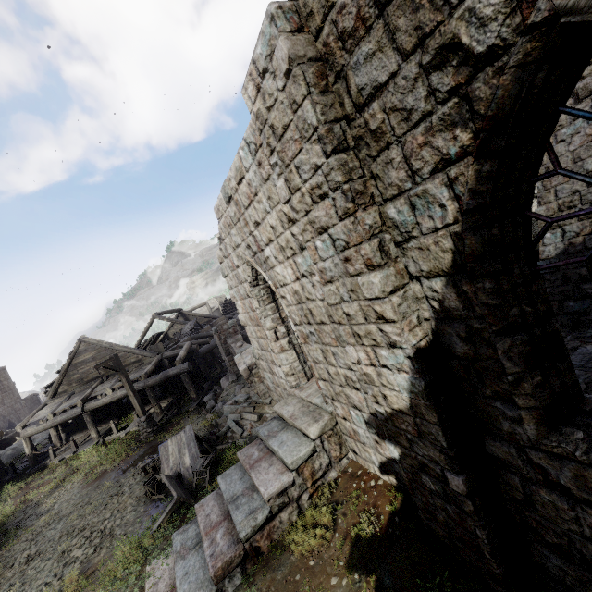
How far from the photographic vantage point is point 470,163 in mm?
2395

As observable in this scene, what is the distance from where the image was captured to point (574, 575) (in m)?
3.15

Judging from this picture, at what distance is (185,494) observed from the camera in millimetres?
8984

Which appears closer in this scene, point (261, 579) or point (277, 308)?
point (261, 579)

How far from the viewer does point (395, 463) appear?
552cm

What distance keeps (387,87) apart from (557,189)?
6.50m

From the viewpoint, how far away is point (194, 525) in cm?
743

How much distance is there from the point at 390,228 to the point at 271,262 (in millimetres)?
3647

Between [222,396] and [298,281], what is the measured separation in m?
11.8

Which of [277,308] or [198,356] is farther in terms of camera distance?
[198,356]

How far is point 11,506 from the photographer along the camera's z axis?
14.4 metres

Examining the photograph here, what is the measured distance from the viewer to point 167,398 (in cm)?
1992

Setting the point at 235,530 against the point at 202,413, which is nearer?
the point at 235,530

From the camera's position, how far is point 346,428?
22.4 ft

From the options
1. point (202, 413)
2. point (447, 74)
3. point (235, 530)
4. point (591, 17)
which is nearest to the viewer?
point (591, 17)

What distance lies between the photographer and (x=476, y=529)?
12.0 feet

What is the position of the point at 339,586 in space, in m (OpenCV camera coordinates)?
(0.70, 4.75, 4.83)

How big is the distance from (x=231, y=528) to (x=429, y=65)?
8445 millimetres

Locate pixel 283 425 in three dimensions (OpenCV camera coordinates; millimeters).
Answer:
(-342, 3557, 8102)

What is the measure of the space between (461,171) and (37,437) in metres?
35.4

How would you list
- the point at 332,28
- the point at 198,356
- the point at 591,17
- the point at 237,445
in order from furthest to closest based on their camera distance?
the point at 198,356
the point at 237,445
the point at 332,28
the point at 591,17

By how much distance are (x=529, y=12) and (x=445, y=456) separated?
4114mm

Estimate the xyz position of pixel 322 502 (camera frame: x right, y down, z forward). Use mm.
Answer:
(574, 4504, 6449)
